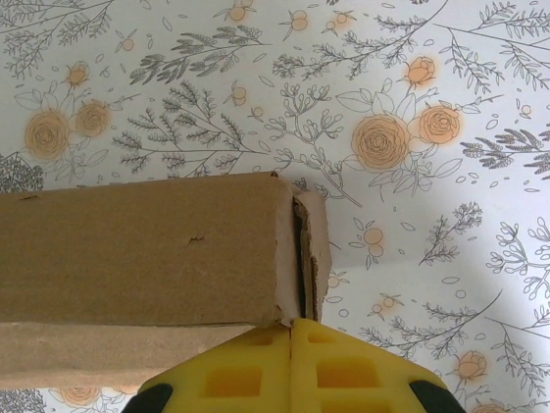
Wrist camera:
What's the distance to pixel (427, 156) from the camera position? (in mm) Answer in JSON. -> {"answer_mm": 258}
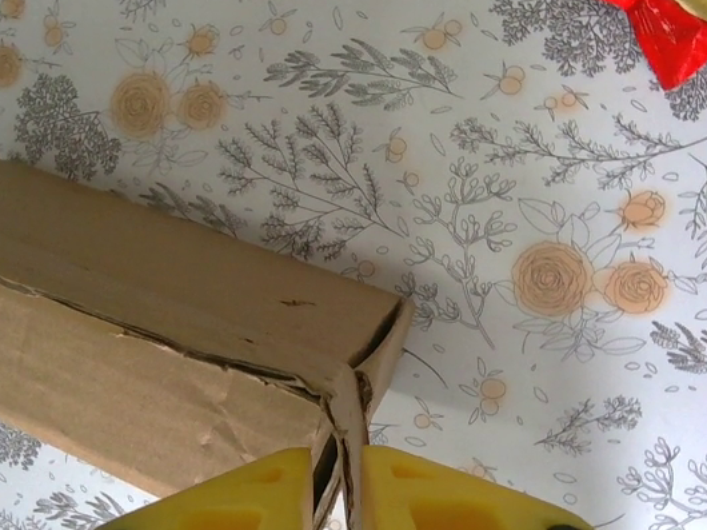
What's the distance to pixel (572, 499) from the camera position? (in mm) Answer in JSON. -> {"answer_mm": 275}
